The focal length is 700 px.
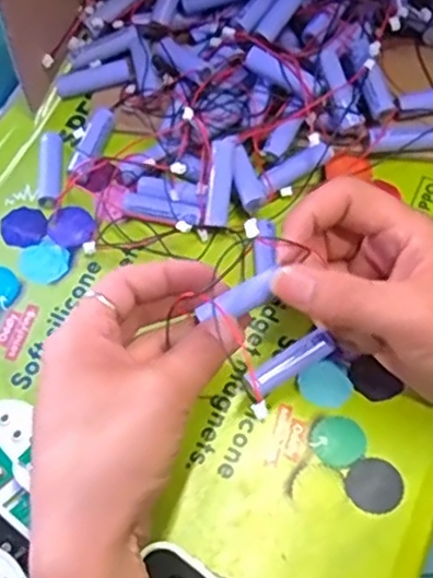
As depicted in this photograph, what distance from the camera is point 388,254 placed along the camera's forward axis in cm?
34.1

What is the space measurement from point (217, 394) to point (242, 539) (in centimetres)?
7.8

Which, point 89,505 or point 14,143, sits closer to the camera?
point 89,505

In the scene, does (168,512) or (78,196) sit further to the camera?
(78,196)

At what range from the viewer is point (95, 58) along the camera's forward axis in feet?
1.59

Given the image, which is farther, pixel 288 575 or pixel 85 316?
pixel 288 575

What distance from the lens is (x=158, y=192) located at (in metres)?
0.43

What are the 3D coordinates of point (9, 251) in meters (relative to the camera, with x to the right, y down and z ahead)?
(-0.126, -0.023, 0.421)

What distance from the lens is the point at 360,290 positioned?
31.6 cm

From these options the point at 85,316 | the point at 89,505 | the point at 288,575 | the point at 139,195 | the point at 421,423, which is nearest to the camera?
the point at 89,505

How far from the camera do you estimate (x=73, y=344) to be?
0.29 m

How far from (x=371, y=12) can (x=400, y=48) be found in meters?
0.04

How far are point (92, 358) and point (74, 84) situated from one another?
25.1 cm

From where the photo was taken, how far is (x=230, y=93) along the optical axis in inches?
17.82

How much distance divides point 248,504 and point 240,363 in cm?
8.0

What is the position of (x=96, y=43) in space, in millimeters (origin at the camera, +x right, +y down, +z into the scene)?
(-82, -167, 485)

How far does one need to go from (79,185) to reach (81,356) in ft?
0.60

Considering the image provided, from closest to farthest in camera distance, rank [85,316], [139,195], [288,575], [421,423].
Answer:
[85,316], [288,575], [421,423], [139,195]

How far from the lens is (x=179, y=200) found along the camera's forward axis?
1.405 feet

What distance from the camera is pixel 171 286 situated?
1.083ft

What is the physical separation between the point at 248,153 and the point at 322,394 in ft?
0.52

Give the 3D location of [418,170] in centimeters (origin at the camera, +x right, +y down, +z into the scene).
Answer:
(12.6, -7.4, 45.5)

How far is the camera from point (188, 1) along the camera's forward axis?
0.49 m
